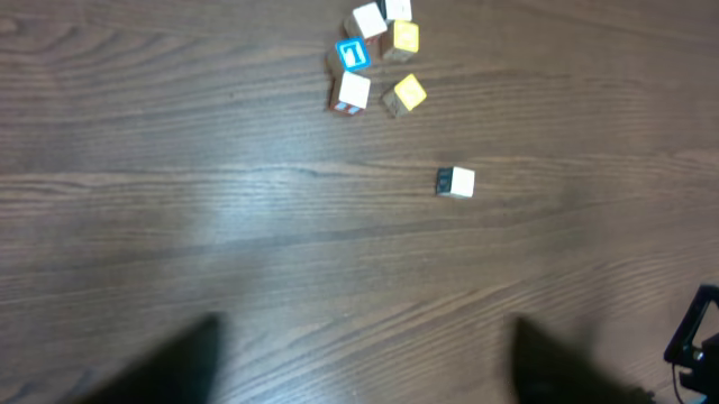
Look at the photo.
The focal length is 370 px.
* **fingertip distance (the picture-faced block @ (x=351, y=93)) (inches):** 12
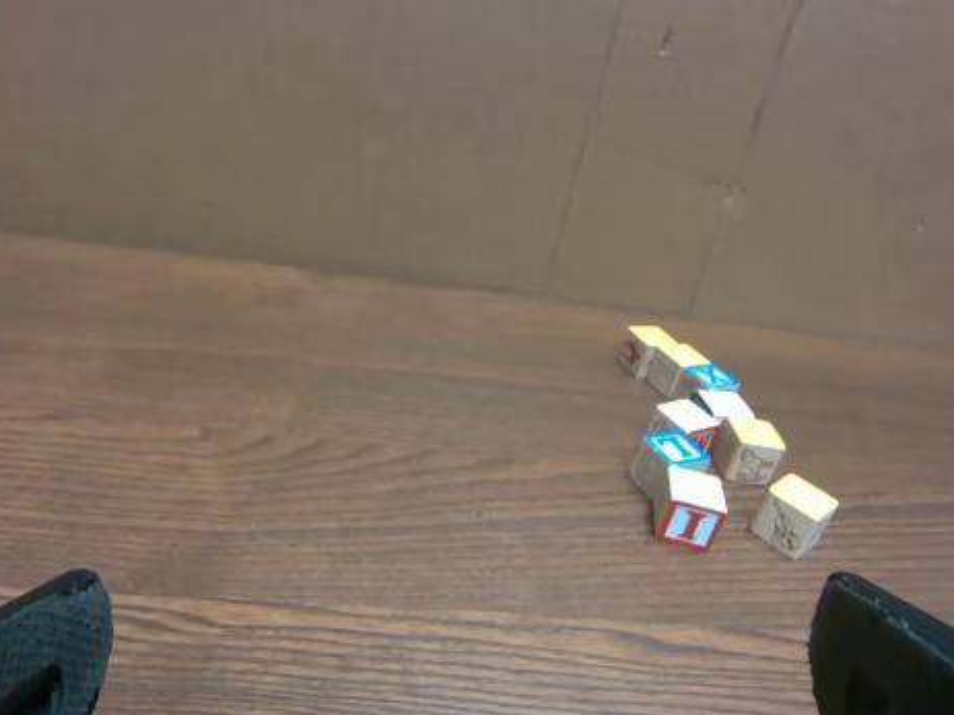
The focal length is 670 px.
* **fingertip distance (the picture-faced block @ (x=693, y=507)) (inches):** 11
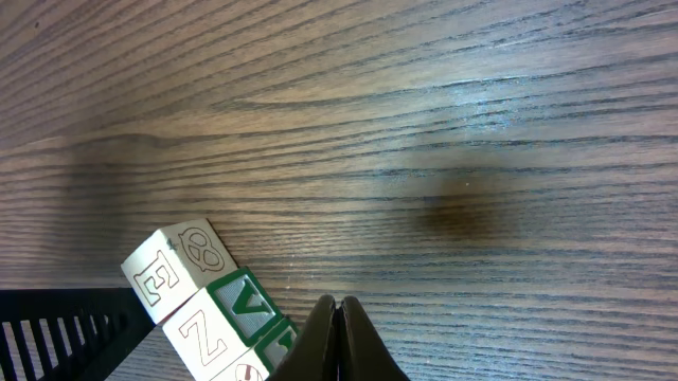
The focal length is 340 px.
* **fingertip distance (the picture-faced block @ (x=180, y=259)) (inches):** 3
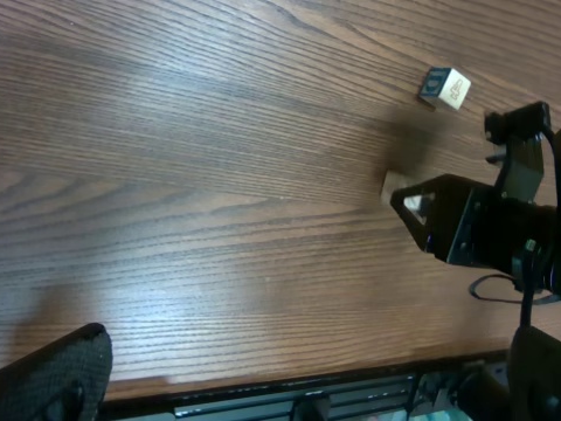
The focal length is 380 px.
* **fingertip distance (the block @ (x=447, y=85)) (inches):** 13
